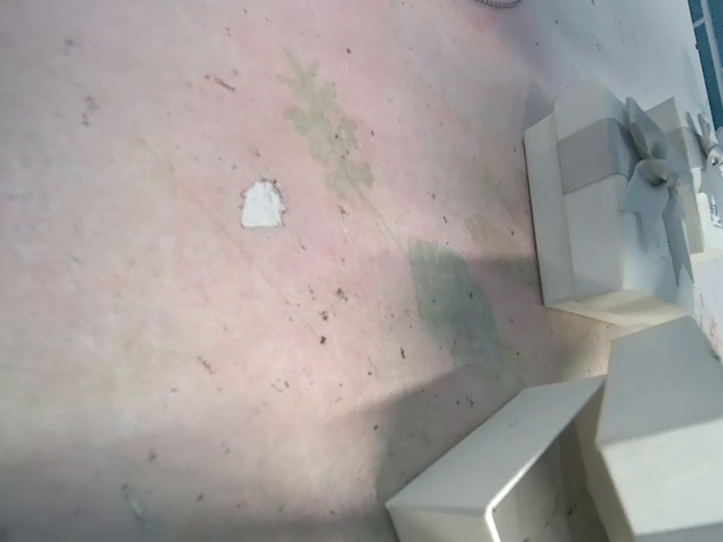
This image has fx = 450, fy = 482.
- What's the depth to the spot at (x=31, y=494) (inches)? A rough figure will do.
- ~3 in
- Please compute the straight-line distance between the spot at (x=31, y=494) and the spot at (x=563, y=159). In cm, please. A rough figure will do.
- ~17 cm
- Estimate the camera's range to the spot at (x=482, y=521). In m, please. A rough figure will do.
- ~0.08 m
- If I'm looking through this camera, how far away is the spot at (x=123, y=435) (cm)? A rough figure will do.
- ~8 cm
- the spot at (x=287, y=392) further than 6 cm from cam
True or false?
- true
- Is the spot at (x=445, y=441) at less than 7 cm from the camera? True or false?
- false
